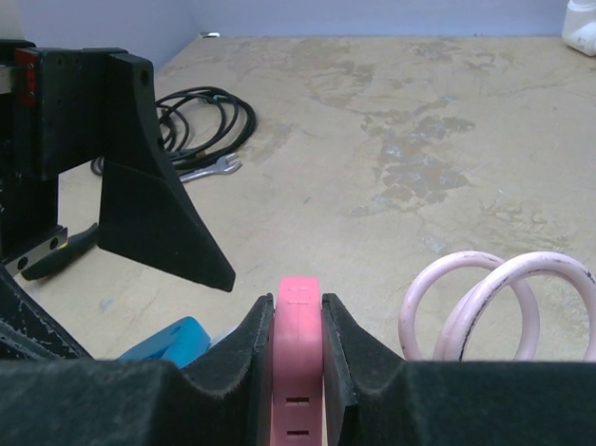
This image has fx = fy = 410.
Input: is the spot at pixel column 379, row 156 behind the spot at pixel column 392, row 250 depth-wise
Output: Yep.
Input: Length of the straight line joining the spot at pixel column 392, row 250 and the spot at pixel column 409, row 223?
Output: About 1.3 in.
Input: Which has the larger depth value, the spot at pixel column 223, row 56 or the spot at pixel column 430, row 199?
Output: The spot at pixel column 223, row 56.
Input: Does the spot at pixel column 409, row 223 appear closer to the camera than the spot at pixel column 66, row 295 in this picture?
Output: Yep.
